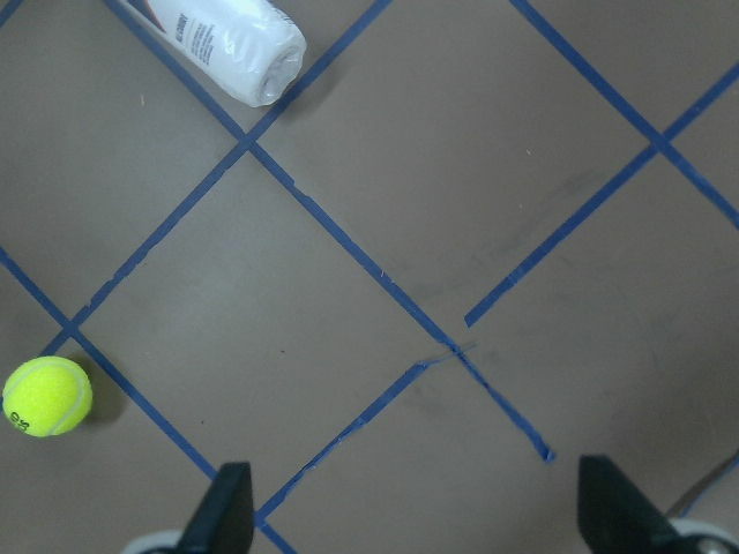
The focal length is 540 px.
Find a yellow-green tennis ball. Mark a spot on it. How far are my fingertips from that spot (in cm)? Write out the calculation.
Where the fingertips would meet: pixel (411, 471), depth ≈ 16.0 cm
Yellow-green tennis ball: pixel (46, 397), depth ≈ 44.2 cm
Ahead = object depth − fingertip depth = 44.2 − 16.0 = 28.2 cm
Right of the fingertips ≈ -28.1 cm
Down from the fingertips ≈ 4.1 cm
Distance = √(ahead² + right² + down²) = √(28.2² + (-28.1)² + 4.1²) = 40.0 cm
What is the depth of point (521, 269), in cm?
45.1
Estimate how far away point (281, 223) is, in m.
0.47
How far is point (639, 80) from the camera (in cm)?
43.1
